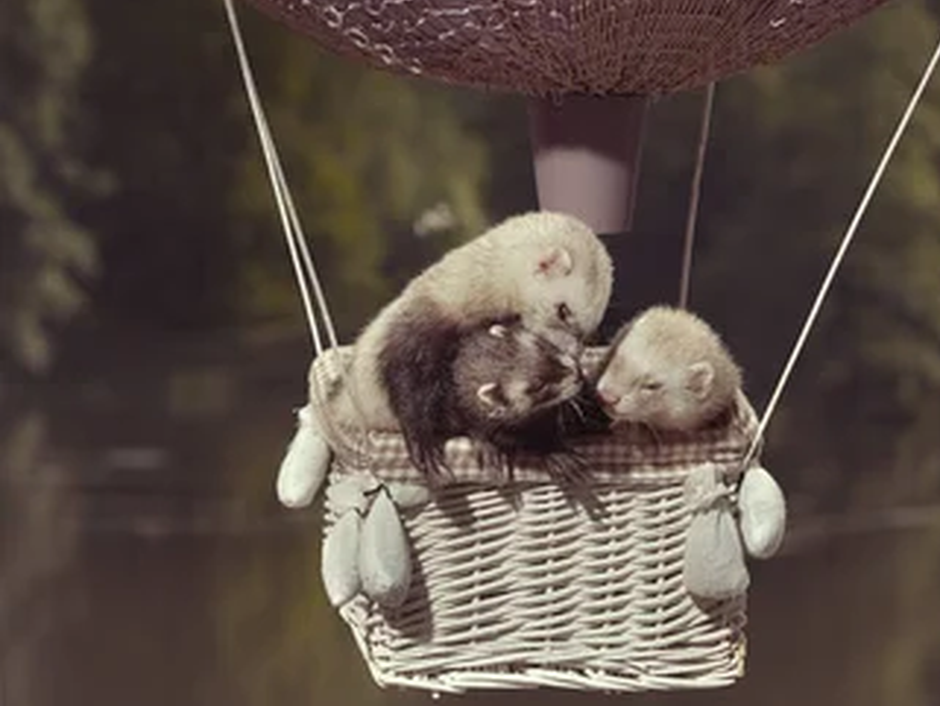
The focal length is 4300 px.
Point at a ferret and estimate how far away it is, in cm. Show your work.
Position in the image: (475, 297)
Edges: (347, 388), (595, 238)
Size in the image = √((595 - 347)² + (388 - 238)²) = 290 px
Physical size ≈ 16.0 cm
Distance from the camera = focal length × physical size / size in the image = 4300 × 16.0 / 290 = 237.2 cm
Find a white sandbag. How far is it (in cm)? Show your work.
Position in the image: (385, 555)
Edges: (382, 493), (388, 607)
Size in the image = √((388 - 382)² + (607 - 493)²) = 114 px
Physical size ≈ 6.3 cm
Distance from the camera = focal length × physical size / size in the image = 4300 × 6.3 / 114 = 237.6 cm
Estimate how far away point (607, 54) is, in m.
2.485
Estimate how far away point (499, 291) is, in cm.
237.1
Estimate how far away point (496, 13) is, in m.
2.436
